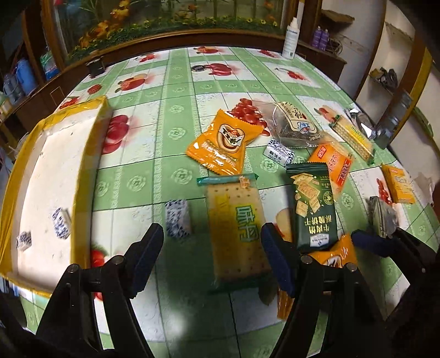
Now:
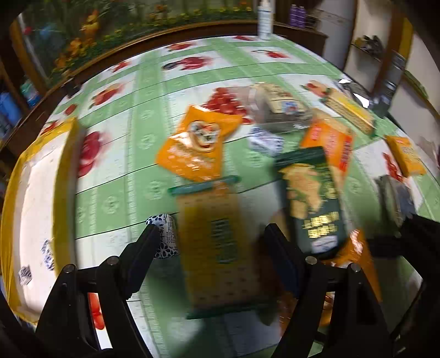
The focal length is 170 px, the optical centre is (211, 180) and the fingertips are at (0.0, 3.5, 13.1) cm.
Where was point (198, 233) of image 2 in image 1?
[226, 215]
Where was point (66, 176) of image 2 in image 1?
[93, 151]
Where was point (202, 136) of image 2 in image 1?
[228, 138]
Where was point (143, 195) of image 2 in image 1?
[170, 178]
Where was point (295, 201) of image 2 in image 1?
[300, 202]
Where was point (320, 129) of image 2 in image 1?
[325, 149]
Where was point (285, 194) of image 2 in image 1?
[293, 195]
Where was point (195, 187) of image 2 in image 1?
[221, 179]
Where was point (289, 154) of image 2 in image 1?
[297, 165]
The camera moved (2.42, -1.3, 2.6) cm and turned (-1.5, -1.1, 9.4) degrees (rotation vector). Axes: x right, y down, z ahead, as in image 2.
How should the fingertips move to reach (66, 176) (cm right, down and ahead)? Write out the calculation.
Same point in image 1: (93, 151)
Lens distortion: too large to triangulate
Estimated depth ≈ 14.7 cm
Right of the camera ≈ -17.2 cm
Down from the camera ≈ -0.5 cm
From the fingertips = (right, down, depth) − fingertips = (-17.2, -0.5, 14.7) − (0.0, 3.5, 13.1) = (-17.2, -4.0, 1.6) cm
Would closing now pinch that exact spot? no
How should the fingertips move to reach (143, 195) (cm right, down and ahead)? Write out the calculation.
Same point in image 1: (170, 178)
Lens distortion: too large to triangulate
Estimated depth ≈ 15.2 cm
Right of the camera ≈ -6.4 cm
Down from the camera ≈ 1.4 cm
From the fingertips = (right, down, depth) − fingertips = (-6.4, 1.4, 15.2) − (0.0, 3.5, 13.1) = (-6.4, -2.1, 2.1) cm
Would closing now pinch that exact spot? no
